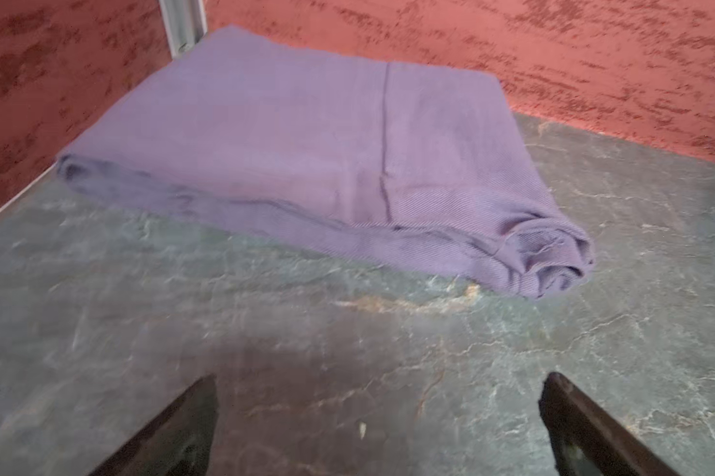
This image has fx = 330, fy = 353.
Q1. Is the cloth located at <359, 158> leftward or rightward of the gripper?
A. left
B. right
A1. A

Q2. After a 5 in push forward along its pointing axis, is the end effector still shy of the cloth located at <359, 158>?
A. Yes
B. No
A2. A

